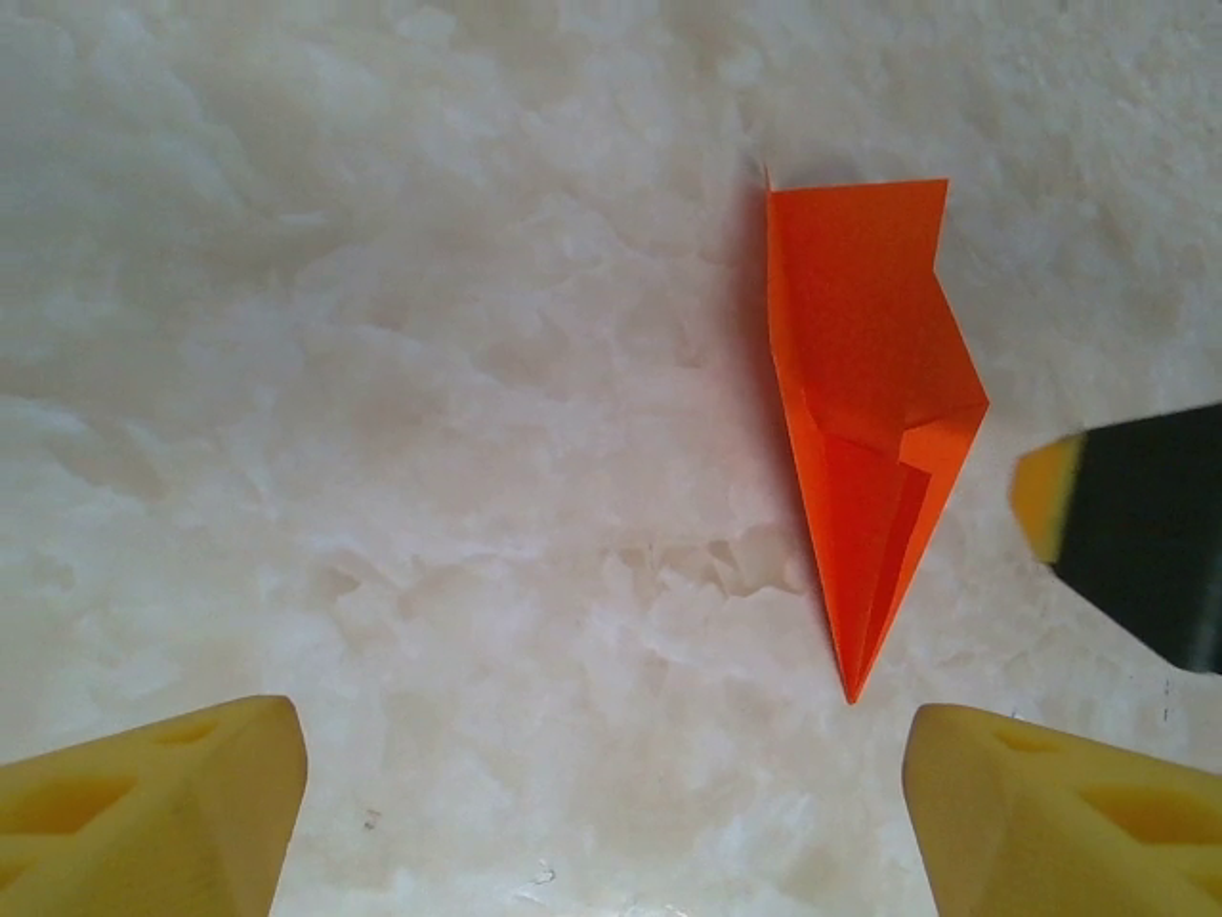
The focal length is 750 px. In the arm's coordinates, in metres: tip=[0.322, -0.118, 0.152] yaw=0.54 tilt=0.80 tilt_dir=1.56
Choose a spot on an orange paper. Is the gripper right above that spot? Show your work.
Orange paper: at (884, 400)
Where the gripper would land: (371, 669)
Offset right in the picture ≈ 0.166 m
Offset up in the picture ≈ 0.092 m
Picture right, in the arm's axes = (cos(yaw), sin(yaw)) = (cos(0.54), sin(0.54)) = (0.858, 0.514)
Picture up, in the arm's axes = (-sin(yaw), cos(yaw)) = (-0.514, 0.858)
Move = offset right * picture right + offset up * picture up = 0.166 * (0.858, 0.514) + 0.092 * (-0.514, 0.858) = (0.095, 0.164) m
Goal = tip + move = (0.322, -0.118) + (0.095, 0.164) = (0.417, 0.046) m
Length of the move = sqrt(0.095^2 + 0.164^2) = 0.190 m
Lined up (within 0.02 m)? 0.190 >= 0.02, so no
